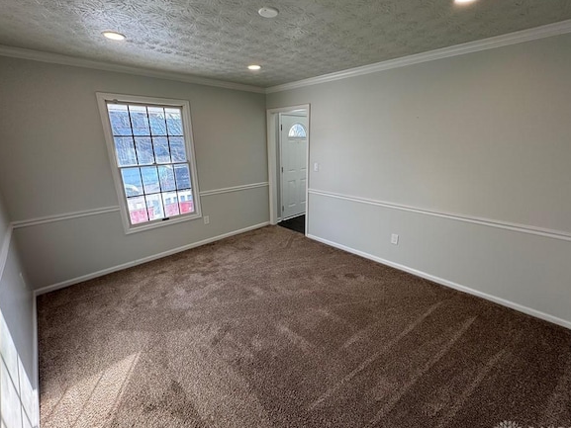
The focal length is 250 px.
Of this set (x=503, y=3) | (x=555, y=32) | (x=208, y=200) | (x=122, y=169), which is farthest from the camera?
(x=208, y=200)

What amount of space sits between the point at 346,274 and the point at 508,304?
1.52 meters

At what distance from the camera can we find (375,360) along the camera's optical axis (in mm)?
1841

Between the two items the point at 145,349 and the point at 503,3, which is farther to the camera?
the point at 145,349

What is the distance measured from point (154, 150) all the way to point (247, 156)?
4.57ft

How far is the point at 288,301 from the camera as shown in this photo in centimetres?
254

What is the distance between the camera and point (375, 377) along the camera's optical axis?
67.6 inches

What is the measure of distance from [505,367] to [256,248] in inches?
113

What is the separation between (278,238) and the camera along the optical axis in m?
4.15

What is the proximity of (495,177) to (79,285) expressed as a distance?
4366mm

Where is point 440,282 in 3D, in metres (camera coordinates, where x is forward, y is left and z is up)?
(2.75, -1.70, -0.75)

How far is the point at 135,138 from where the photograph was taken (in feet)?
10.2

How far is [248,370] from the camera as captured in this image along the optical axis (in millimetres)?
1807

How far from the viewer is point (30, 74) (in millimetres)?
2363

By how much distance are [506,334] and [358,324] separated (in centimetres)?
116

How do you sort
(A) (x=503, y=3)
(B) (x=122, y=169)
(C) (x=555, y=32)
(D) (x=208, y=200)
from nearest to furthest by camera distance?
(A) (x=503, y=3)
(C) (x=555, y=32)
(B) (x=122, y=169)
(D) (x=208, y=200)

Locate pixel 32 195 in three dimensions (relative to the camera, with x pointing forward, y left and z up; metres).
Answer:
(2.54, 2.46, 0.18)

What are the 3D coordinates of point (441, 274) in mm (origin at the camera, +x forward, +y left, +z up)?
(2741, -1709, -658)

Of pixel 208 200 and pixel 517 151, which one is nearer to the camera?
pixel 517 151

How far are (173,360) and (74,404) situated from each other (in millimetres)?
565

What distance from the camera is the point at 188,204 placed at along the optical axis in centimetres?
375

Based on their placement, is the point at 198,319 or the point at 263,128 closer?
the point at 198,319

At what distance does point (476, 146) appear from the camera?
2287 millimetres
